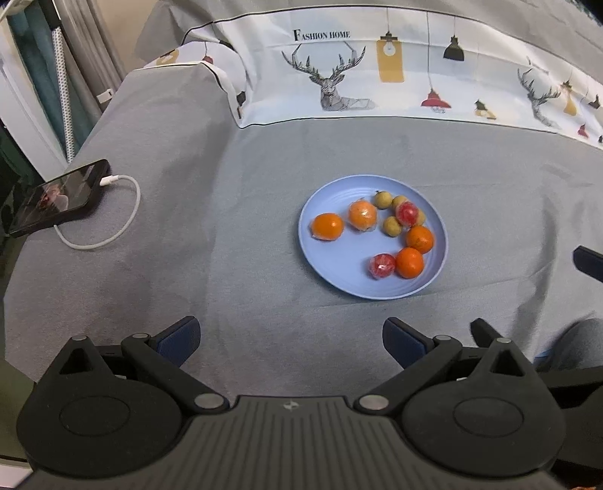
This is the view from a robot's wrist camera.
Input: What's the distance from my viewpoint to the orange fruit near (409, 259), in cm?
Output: 31.8 centimeters or so.
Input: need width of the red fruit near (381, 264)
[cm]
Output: That'd be about 3.3 centimeters.
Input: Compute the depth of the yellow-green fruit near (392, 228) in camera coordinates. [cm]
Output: Depth: 35.5 centimeters.
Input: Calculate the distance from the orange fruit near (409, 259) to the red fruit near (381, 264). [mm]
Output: They're about 36 millimeters apart.
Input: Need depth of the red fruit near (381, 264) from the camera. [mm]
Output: Maybe 319 millimeters.
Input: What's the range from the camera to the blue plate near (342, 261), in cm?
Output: It's roughly 35.2 centimeters from the lens.
